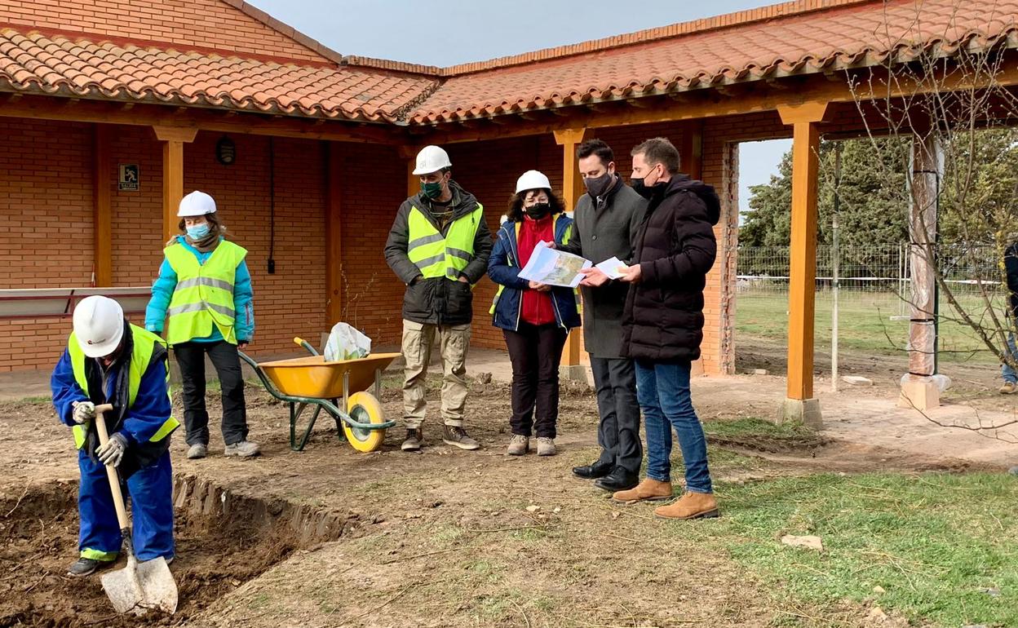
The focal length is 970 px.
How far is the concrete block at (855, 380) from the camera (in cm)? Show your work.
Edge pixels: (840, 379), (873, 381)
Real size ≈ 38.1 cm
Size in pixels = √((873 − 840)² + (381 − 379)²) = 33 px
Depth = focal length × real size / size in pixels = 970 × 38.1 / 33 = 1119.9 cm
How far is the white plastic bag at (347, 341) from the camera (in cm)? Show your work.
Edge pixels: (324, 346), (371, 346)
Real size ≈ 32.9 cm
Size in pixels = 371 − 324 = 47 px
Depth = focal length × real size / size in pixels = 970 × 32.9 / 47 = 679.0 cm
